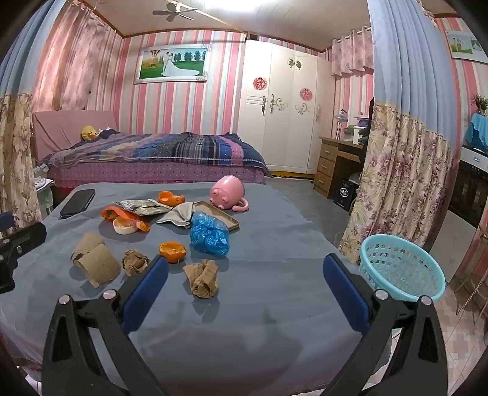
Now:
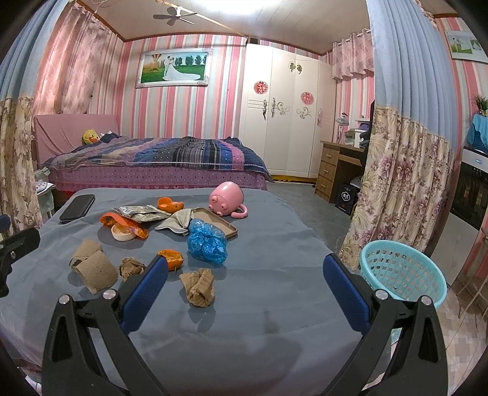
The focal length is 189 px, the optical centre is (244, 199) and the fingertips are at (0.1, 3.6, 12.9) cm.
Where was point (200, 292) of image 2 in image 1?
[205, 283]
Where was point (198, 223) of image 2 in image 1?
[200, 215]
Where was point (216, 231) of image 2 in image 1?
[218, 224]
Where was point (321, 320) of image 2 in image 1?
[323, 310]
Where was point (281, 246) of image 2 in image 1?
[282, 238]
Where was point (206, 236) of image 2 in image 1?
[209, 228]
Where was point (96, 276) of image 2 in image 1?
[99, 269]
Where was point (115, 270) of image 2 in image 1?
[118, 263]
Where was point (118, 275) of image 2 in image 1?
[120, 268]
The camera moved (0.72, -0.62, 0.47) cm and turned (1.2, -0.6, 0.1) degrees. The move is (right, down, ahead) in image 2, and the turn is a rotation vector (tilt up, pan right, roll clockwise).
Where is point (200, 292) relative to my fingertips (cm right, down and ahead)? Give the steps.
In image 1: (205, 283)
Lens distortion: too large to triangulate
Depth by eye ~ 20.6 cm
Right of the camera ~ -5.4 cm
Down from the camera ~ 11.4 cm
From the fingertips = (right, down, depth) - fingertips = (-5.4, 11.4, 20.6) - (0.1, 3.6, 12.9) = (-5.5, 7.8, 7.7) cm
Would closing now pinch that exact spot? no
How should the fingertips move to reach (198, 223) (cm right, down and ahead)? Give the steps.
In image 1: (200, 215)
Lens distortion: small
Corrected for the turn = (200, 215) rotated by (-1.2, 0.6, -0.1) degrees = (202, 219)
Shift in x = 202 - 198 = 4 px, too small to triangulate
Depth by eye ~ 32.4 cm
Right of the camera ~ -8.1 cm
Down from the camera ~ 4.1 cm
From the fingertips = (right, down, depth) - fingertips = (-8.1, 4.1, 32.4) - (0.1, 3.6, 12.9) = (-8.2, 0.5, 19.5) cm
Would closing now pinch that exact spot? no
